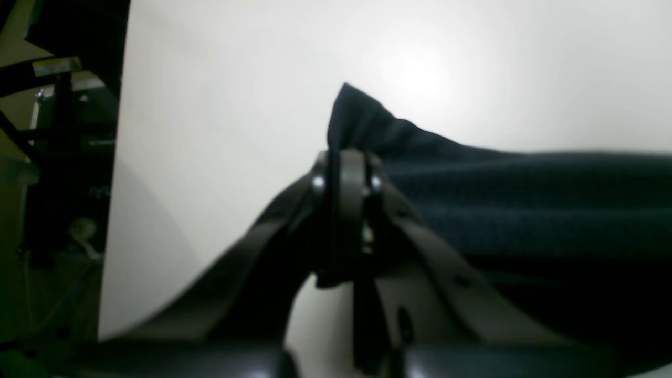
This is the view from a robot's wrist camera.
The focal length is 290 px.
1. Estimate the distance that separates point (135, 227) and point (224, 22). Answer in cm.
20.4 centimetres
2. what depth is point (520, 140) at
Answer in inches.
7.2 inches
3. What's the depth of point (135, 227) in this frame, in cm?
25.6 centimetres
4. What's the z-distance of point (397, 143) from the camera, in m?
0.187 metres
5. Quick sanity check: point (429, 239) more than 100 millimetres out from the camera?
no
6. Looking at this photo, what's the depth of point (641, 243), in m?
0.149 metres
